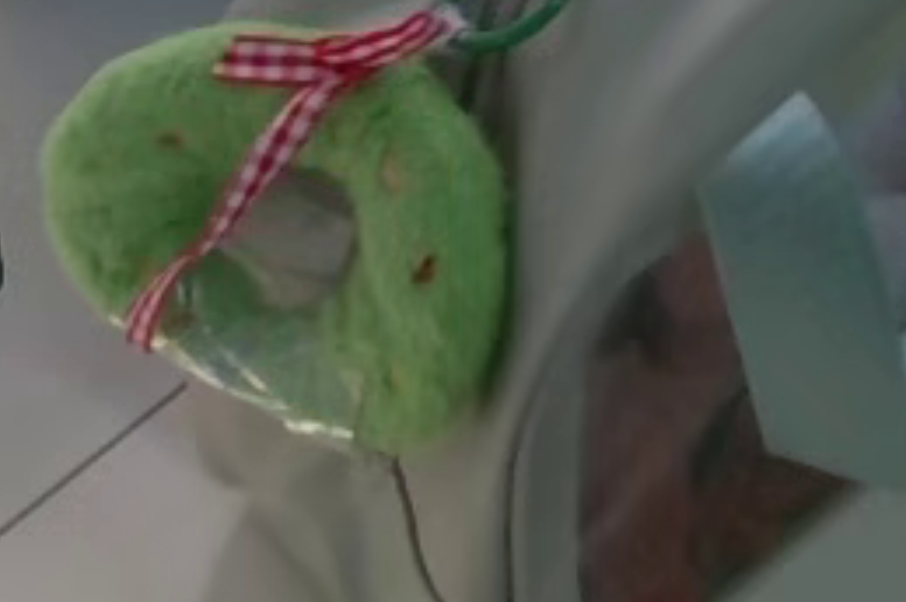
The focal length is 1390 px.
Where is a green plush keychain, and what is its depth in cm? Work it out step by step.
Pixel: (278, 197)
Endpoints: (63, 112), (505, 204)
Apparent size = √((505 - 63)² + (204 - 112)²) = 451 px
Physical size ≈ 6.6 cm
Distance from the camera = focal length · physical size / apparent size = 1390 · 6.6 / 451 = 20.3 cm
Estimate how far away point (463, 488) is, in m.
0.206
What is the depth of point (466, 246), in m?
0.183
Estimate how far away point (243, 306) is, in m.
0.205
